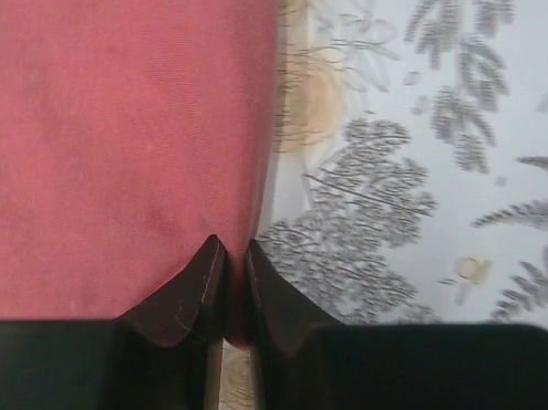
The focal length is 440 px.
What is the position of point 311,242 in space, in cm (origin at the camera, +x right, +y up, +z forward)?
(1.4, -1.4, 16.2)

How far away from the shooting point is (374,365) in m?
0.033

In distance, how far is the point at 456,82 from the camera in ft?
0.529

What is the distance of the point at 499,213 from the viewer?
0.534 ft

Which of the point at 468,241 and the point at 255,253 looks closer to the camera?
the point at 255,253

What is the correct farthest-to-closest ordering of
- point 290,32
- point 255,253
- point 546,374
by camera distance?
point 290,32 → point 255,253 → point 546,374

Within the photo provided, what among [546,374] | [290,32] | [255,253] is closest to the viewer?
[546,374]

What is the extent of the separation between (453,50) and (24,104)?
0.503 ft

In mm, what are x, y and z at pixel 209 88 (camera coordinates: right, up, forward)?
(-21, 38, 140)

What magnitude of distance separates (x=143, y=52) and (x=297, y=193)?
0.073 m

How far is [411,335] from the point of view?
3.5 centimetres

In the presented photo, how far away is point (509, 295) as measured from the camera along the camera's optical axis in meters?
0.164

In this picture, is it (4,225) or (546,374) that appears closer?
(546,374)

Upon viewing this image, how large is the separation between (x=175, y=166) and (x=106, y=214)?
0.029 meters

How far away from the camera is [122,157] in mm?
142

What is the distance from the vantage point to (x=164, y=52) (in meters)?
0.139

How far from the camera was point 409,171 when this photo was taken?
16.2 cm

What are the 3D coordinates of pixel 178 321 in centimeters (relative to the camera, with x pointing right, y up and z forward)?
(-1.7, -2.1, 7.7)

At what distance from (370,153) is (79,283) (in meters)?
0.114

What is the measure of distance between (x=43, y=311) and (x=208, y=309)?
88 mm

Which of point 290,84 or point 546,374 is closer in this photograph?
point 546,374

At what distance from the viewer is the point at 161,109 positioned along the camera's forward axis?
14.1 cm

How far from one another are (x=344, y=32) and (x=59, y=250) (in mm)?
129
